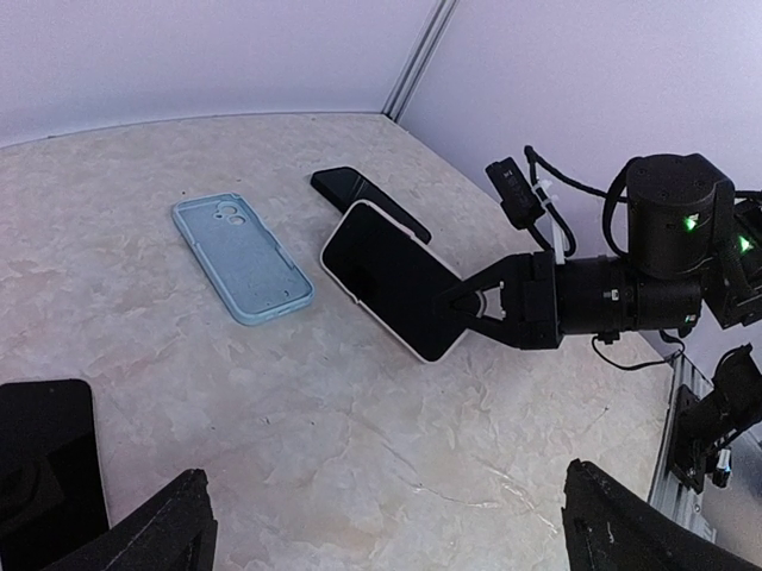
gripper translation to the black phone at pixel x=51, y=487 = Left 0.179m, then down 0.080m, then forward 0.034m.
L/R of the case at pixel x=253, y=273 w.r.t. gripper = Left.
the case at pixel x=253, y=273 z-depth = 0.345m.
